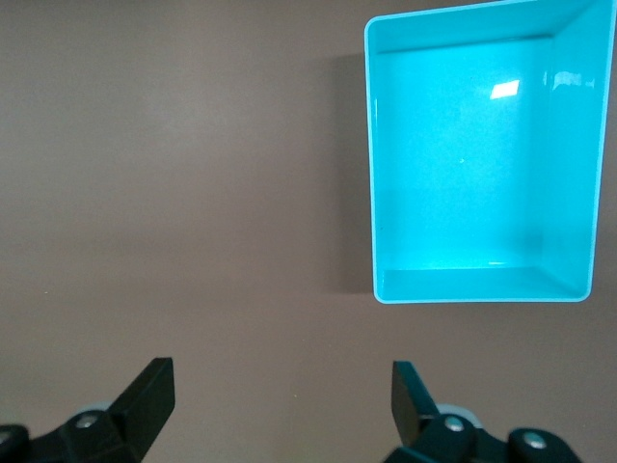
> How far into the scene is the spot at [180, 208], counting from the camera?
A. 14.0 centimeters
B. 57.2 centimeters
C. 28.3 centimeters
B
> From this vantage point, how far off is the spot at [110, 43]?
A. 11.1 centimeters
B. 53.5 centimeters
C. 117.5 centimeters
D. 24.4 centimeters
B
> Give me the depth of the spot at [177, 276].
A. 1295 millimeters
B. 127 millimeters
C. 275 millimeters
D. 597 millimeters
D
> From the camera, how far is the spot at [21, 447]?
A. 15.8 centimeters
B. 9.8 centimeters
B
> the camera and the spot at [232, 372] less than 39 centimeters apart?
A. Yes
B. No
B
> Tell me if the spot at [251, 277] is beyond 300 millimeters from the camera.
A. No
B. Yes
B
